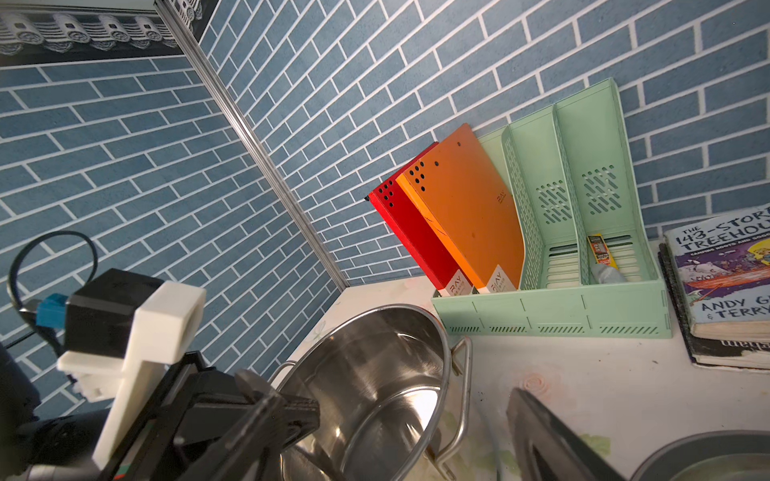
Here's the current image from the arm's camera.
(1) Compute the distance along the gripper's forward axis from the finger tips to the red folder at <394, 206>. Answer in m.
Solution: 0.375 m
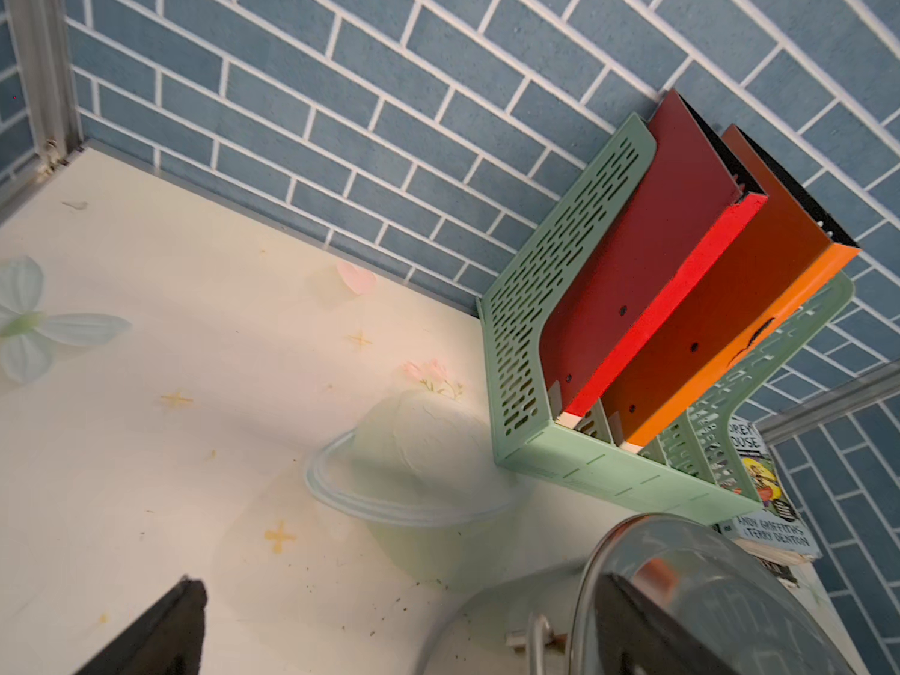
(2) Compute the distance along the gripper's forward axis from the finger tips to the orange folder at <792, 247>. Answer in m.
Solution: 0.223 m
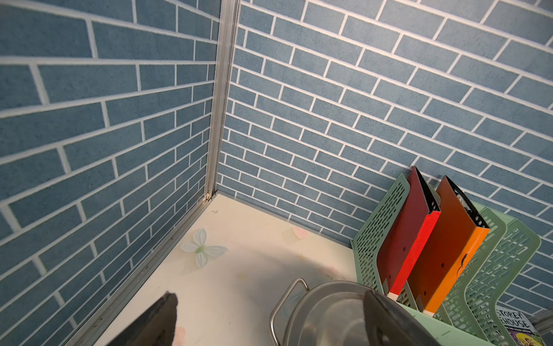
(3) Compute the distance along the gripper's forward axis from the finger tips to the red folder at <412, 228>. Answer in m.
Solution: 0.258 m
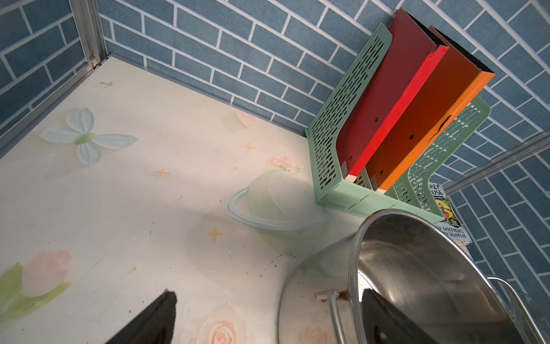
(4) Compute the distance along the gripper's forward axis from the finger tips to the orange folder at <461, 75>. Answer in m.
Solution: 0.247 m
